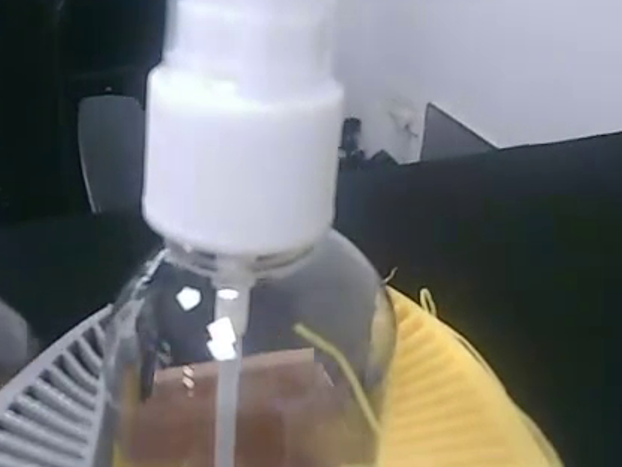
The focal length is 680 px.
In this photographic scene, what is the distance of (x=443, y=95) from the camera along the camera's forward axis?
4.530 feet

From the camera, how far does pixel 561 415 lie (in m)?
0.256

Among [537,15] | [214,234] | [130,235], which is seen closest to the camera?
[214,234]

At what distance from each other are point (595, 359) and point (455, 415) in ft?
0.691

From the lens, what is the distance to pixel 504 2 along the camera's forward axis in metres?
1.164

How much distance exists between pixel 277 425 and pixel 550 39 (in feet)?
3.656

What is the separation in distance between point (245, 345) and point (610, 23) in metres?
1.036

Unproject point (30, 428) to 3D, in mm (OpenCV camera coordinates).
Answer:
(-36, 25, 87)

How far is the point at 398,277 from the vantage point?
323mm

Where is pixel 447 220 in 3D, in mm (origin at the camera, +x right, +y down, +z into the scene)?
(72, -7, 368)

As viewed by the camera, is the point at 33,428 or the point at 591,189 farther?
the point at 591,189

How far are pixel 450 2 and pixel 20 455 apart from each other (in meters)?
1.331

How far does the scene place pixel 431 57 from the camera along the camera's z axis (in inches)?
54.74

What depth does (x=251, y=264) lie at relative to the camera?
87mm

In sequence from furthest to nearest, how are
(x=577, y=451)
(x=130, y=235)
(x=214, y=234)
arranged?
(x=130, y=235) → (x=577, y=451) → (x=214, y=234)

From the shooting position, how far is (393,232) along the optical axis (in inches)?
14.02

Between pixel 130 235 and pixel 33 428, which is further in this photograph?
pixel 130 235

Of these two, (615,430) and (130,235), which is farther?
(130,235)

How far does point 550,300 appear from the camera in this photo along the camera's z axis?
313mm

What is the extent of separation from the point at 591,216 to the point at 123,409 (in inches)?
13.05

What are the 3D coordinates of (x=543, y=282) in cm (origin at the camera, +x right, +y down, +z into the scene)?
(10.5, 2.2, 32.4)

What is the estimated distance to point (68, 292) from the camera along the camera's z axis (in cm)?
31.1

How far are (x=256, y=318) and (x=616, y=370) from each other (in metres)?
0.230
